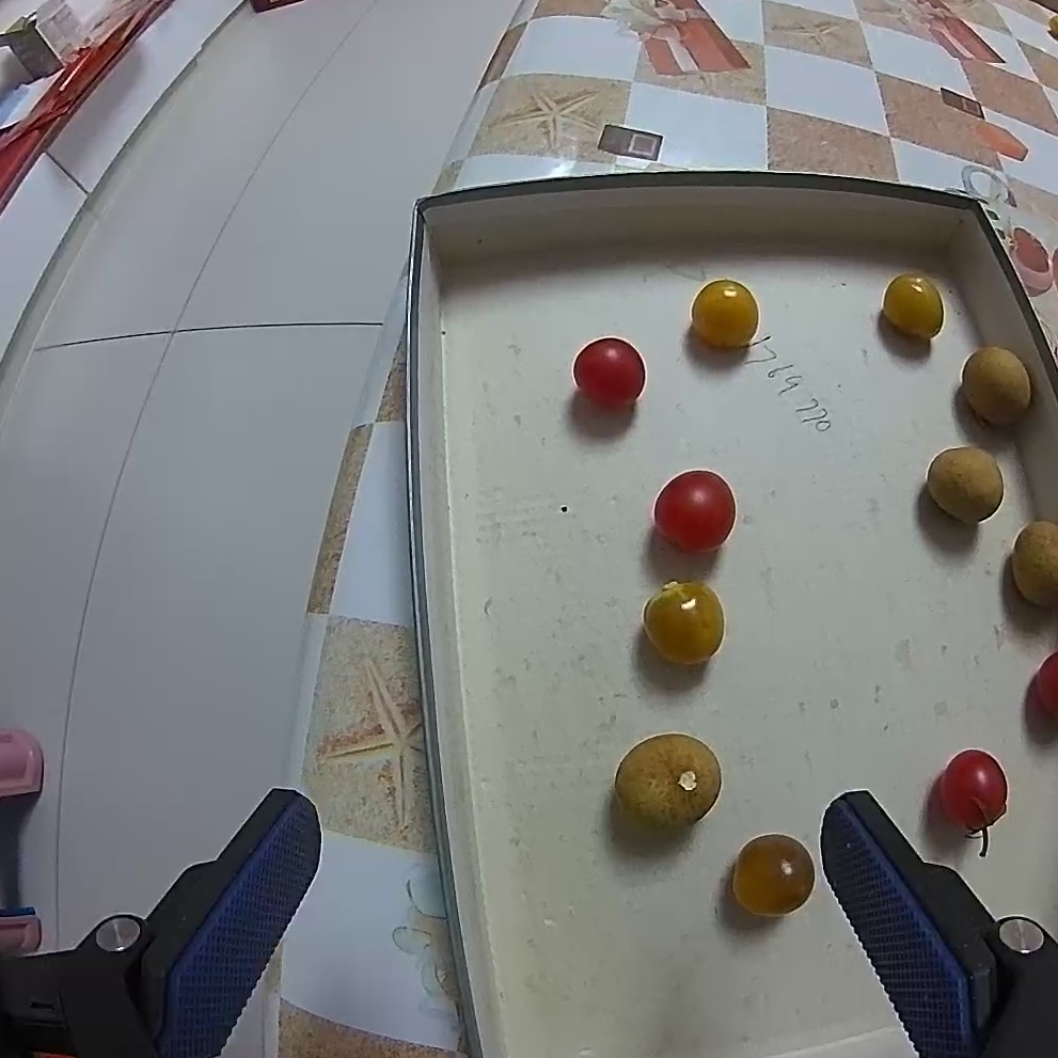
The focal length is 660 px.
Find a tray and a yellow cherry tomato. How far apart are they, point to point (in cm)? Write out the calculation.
Tray: at (630, 1012), depth: about 17.1 cm
Yellow cherry tomato: at (683, 617), depth: about 17.1 cm
Gap across the image: about 12.0 cm
Depth gap = 17.1 - 17.1 = 0.0 cm
Straight-line distance = sqrt(gap across the image^2 + depth gap^2) = sqrt(12.0^2 + 0.0^2) = 12.0 cm
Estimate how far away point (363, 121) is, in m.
0.95
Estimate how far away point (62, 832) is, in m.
0.77
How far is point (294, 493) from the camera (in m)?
0.83
